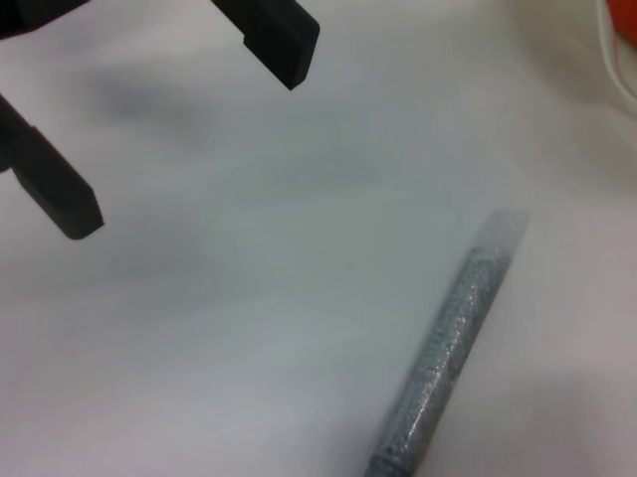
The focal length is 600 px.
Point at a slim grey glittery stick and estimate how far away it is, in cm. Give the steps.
Location: (449, 359)
Opposite edges: (425, 336), (468, 355)
Size in the image = √((468 − 425)² + (355 − 336)²) = 47 px
Physical size ≈ 1.5 cm
Depth = focal length × physical size / size in the image = 600 × 1.5 / 47 = 19.1 cm
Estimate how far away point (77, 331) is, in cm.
20.5
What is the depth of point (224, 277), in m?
0.213
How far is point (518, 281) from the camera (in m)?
0.215
